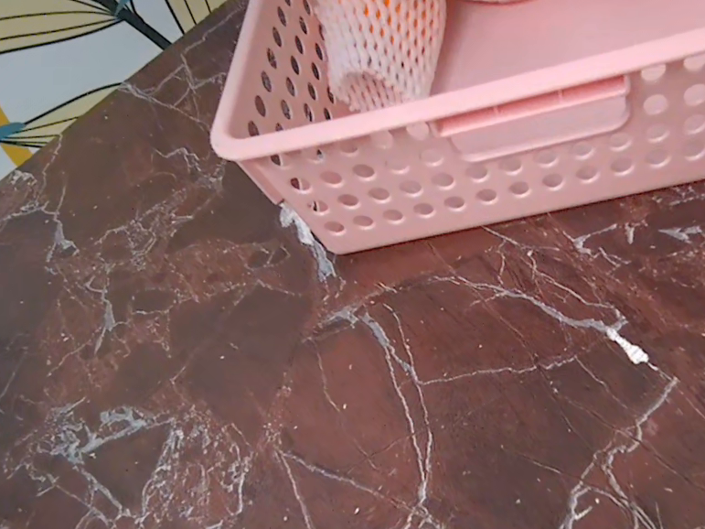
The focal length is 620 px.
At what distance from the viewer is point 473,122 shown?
231 millimetres

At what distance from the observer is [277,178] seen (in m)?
0.277

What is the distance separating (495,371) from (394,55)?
0.538 feet

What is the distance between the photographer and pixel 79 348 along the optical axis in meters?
0.377

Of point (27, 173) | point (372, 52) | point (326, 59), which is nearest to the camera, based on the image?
point (372, 52)

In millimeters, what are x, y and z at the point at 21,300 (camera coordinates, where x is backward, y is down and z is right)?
(-425, 24, -187)

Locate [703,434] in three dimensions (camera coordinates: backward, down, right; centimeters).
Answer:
(-19.6, 5.6, 12.6)

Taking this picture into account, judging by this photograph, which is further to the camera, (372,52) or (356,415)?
(372,52)

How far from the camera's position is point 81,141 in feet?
1.633

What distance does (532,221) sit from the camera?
0.284m

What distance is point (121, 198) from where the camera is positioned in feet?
1.442

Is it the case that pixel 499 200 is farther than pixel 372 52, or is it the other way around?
pixel 372 52

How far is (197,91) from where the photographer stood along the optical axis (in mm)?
473

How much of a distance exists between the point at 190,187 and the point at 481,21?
19.7 cm

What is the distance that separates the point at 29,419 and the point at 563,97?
307 mm

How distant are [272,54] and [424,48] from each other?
7.9 cm

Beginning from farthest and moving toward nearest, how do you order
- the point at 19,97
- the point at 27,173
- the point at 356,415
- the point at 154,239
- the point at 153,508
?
1. the point at 19,97
2. the point at 27,173
3. the point at 154,239
4. the point at 153,508
5. the point at 356,415

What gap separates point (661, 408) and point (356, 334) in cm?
14.3

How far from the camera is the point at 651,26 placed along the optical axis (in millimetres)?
313

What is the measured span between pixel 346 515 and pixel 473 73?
232 millimetres

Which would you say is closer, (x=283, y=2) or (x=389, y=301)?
(x=389, y=301)

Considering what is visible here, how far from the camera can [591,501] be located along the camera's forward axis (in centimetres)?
20.3

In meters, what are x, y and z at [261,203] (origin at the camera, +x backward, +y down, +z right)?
(-0.378, -0.030, -0.047)
